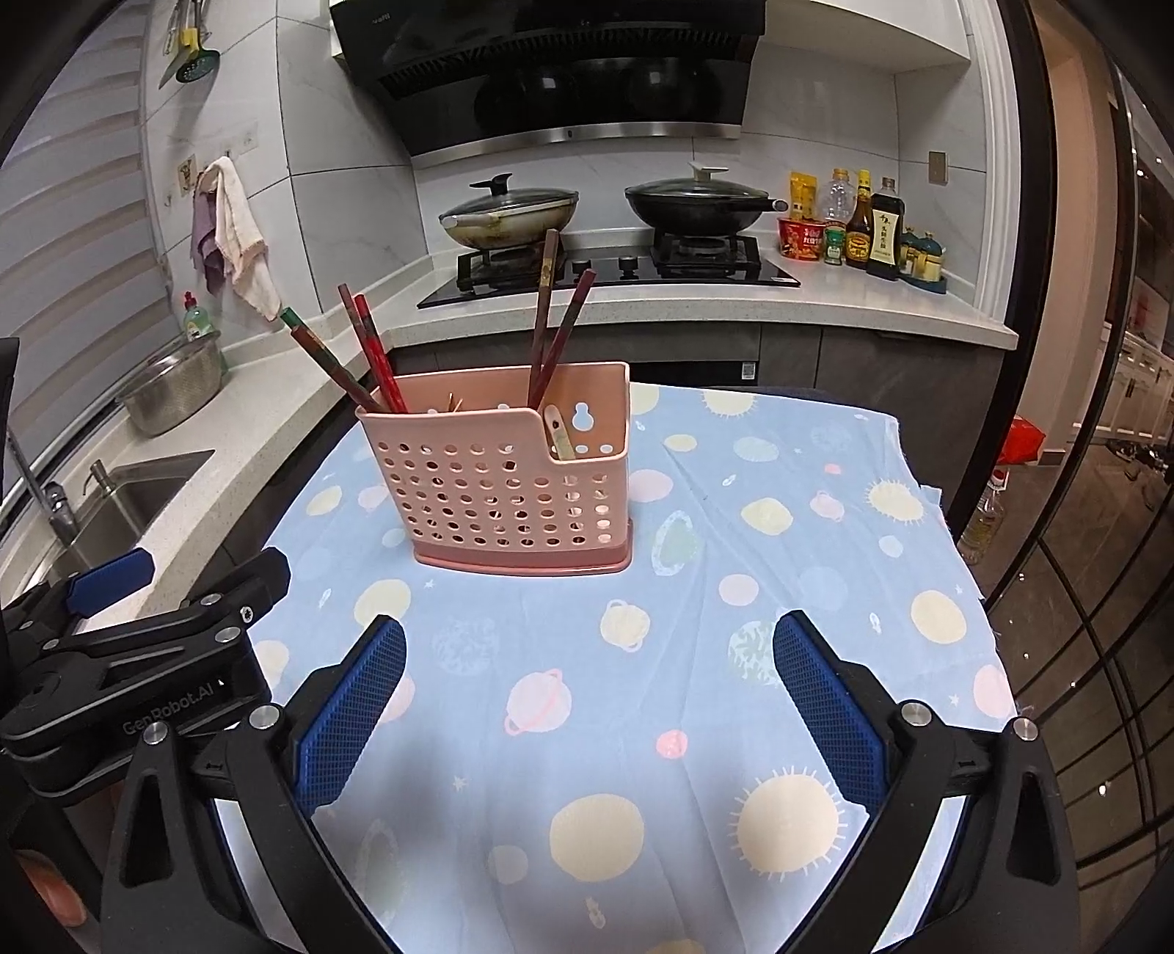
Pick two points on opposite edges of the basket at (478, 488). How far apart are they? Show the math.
Actual size ≈ 16.0 cm
Edges: (492, 368), (500, 573)
Size in the image = √((500 − 492)² + (573 − 368)²) = 205 px
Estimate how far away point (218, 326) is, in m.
0.73
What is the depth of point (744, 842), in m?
0.18
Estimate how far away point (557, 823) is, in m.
0.20
